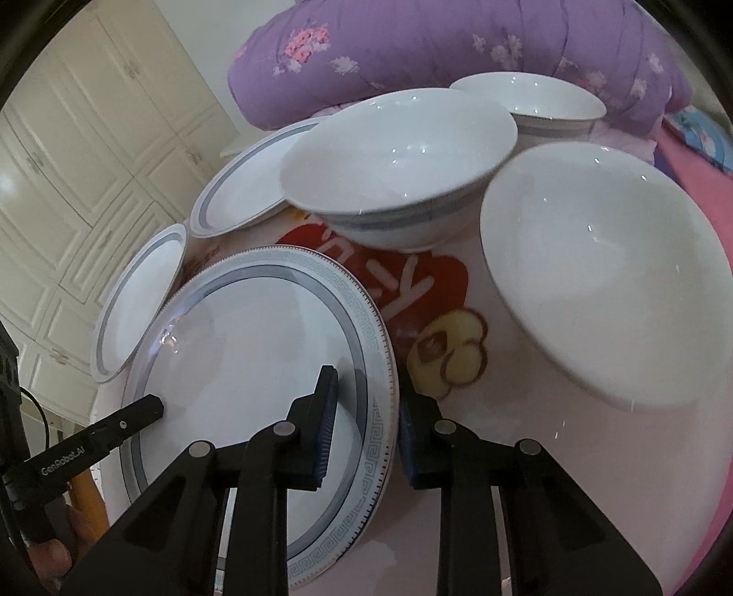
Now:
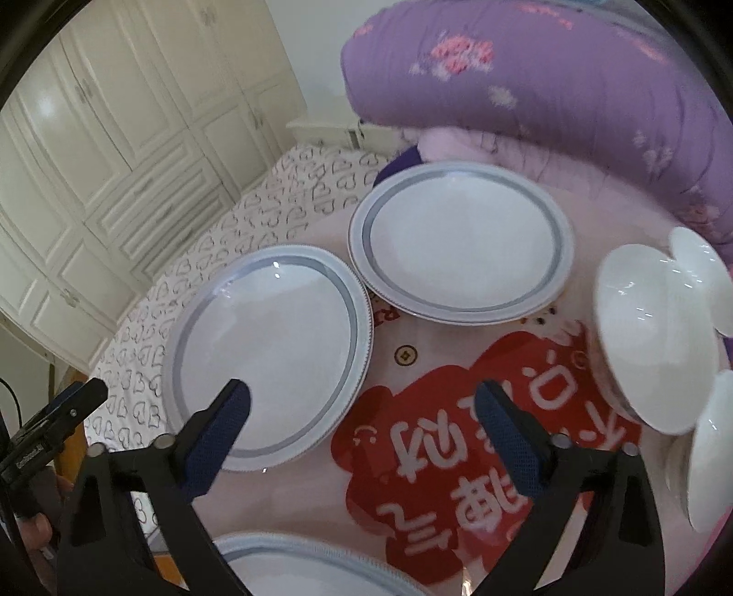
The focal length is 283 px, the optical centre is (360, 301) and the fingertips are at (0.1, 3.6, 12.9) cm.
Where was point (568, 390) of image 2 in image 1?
[343, 255]
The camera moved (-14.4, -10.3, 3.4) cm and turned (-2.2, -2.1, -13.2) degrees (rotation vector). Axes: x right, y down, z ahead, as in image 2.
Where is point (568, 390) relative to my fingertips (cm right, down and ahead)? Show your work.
Same point in image 1: (343, 255)
Lens distortion: too large to triangulate
Depth by eye: about 15.3 cm
Right of the camera: about 14.7 cm
Down from the camera: about 6.3 cm
Offset = (right, down, depth) - fingertips = (14.7, 6.3, 15.3) - (0.1, 3.6, 12.9) = (14.6, 2.7, 2.4) cm
Would the fingertips close on that exact spot? no
